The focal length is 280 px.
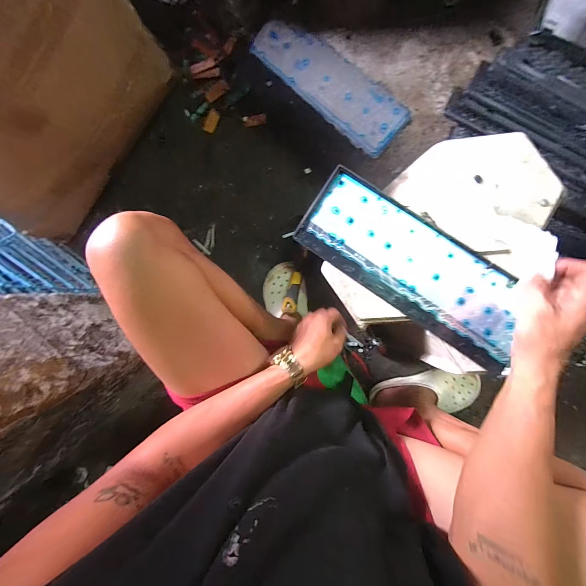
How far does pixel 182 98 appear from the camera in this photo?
731 mm

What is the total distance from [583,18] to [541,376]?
0.785 meters

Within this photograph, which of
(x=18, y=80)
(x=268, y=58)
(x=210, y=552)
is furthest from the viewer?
(x=268, y=58)

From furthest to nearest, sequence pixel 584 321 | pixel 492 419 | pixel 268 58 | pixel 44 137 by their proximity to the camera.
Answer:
pixel 268 58 > pixel 44 137 > pixel 492 419 > pixel 584 321

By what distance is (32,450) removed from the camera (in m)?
0.427

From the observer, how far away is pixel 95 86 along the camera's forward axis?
512mm

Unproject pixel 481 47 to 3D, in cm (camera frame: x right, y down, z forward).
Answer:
(44.5, -57.8, 66.3)

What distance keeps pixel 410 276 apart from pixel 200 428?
389mm

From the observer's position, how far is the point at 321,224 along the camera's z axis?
48.5 centimetres

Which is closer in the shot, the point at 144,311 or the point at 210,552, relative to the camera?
the point at 210,552

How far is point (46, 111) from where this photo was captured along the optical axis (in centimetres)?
46.5

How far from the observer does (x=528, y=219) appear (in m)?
0.441

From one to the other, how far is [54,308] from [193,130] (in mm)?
547

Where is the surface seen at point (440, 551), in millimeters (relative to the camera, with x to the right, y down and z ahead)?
(163, 286, 311)

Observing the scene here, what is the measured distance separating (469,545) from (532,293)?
28.3cm

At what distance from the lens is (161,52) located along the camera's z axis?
25.38 inches

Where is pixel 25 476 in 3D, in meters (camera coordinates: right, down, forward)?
(-0.444, 0.305, 0.468)

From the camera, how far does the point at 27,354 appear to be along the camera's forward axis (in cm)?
38.0

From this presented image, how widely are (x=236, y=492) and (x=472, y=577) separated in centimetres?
25.9

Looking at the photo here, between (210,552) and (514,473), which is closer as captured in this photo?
(210,552)

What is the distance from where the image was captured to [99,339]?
19.61 inches

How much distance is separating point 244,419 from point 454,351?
0.352 metres

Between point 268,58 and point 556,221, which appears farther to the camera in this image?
point 268,58
